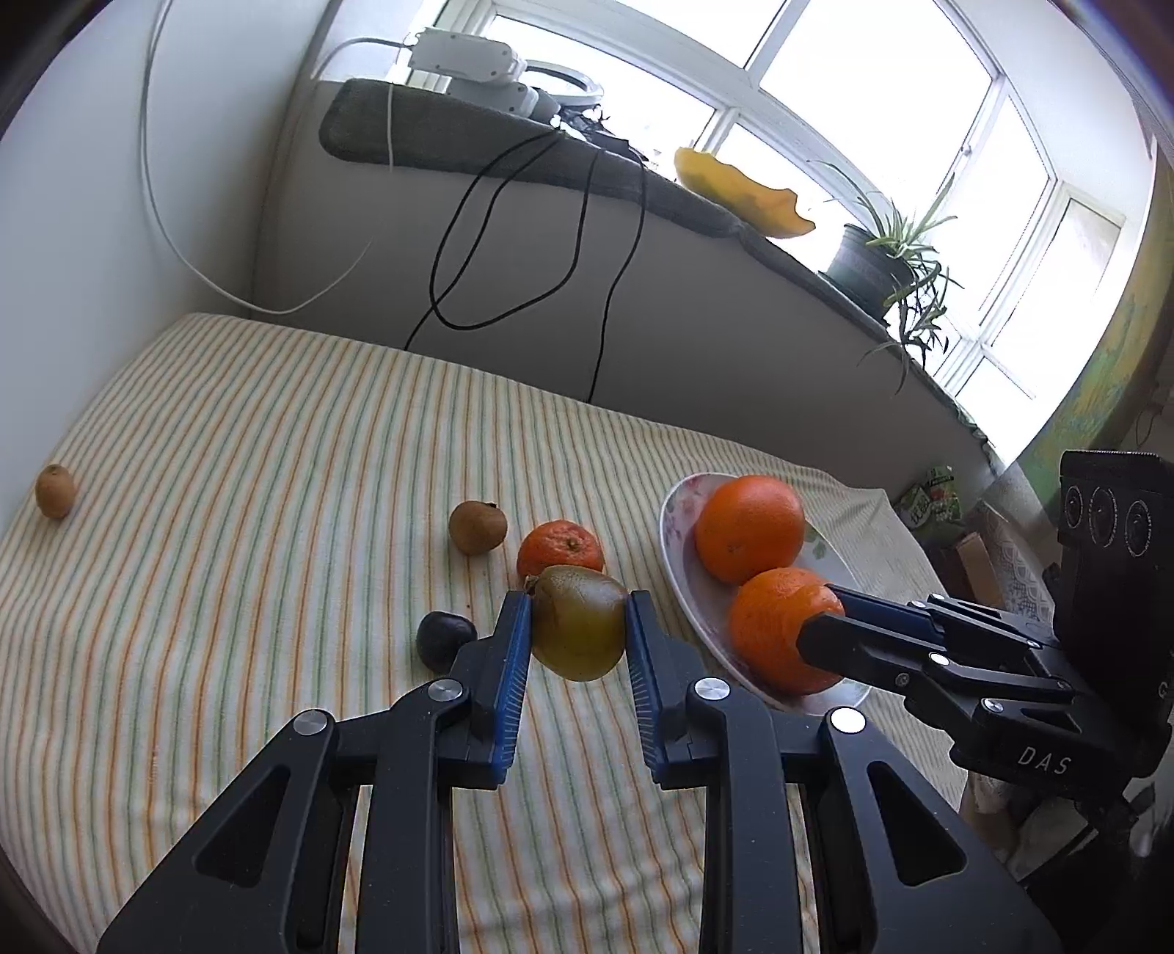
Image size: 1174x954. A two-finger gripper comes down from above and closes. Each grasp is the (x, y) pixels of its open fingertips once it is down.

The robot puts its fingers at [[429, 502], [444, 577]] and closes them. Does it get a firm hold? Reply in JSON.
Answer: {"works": false, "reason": "slips"}

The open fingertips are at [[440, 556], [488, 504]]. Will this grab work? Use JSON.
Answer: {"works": true}

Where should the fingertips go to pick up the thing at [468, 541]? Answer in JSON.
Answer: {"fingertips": [[478, 495], [484, 585]]}

